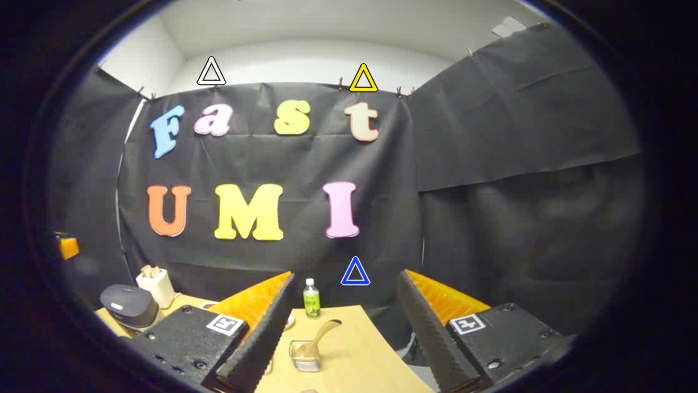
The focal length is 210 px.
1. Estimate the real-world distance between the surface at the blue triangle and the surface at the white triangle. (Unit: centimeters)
209.5 cm.
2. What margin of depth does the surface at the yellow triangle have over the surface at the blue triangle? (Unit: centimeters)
17.5 cm.
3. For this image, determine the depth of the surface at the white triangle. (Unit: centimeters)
110.4 cm.
